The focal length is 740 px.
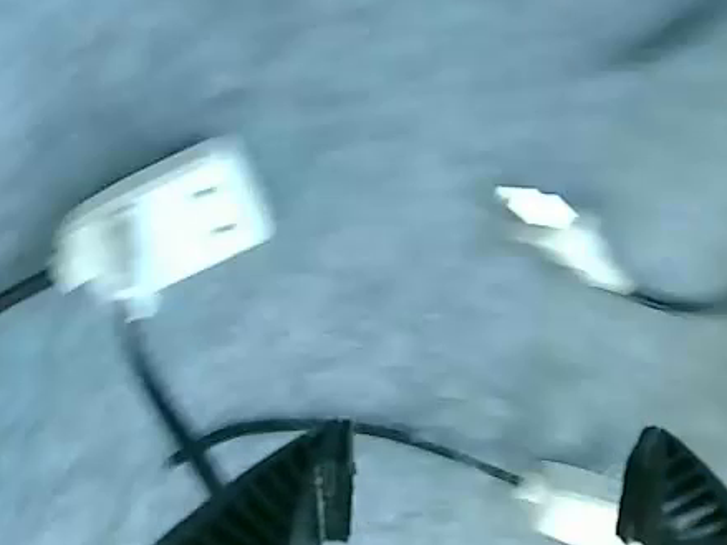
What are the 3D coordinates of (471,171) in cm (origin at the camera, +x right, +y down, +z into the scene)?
(3.4, -3.2, 23.7)

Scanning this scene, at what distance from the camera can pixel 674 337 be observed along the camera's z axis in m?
0.271

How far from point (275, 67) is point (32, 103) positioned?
6.6cm

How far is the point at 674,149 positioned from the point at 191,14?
0.157m

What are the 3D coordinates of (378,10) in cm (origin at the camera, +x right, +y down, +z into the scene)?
(0.4, -7.4, 21.7)

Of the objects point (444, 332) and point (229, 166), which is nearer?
point (229, 166)

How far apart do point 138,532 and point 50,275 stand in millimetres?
94

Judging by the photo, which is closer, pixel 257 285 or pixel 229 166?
pixel 229 166

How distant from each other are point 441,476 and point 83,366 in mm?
129

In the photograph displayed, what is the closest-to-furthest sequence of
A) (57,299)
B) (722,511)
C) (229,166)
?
1. (722,511)
2. (229,166)
3. (57,299)

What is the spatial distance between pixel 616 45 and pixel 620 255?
0.070 m

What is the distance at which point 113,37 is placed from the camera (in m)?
0.210

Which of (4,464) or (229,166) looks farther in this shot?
(4,464)

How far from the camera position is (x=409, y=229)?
9.47 inches

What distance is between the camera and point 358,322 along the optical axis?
0.248 metres

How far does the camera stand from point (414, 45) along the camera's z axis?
0.727 ft

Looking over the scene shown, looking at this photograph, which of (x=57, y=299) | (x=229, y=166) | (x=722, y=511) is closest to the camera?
(x=722, y=511)

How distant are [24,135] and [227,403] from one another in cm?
10.0

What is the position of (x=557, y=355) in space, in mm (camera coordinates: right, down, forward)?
(70, 30, 265)

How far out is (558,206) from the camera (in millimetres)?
234

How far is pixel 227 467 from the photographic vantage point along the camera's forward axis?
0.258 metres

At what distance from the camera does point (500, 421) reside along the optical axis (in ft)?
0.884

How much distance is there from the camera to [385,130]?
0.751 feet
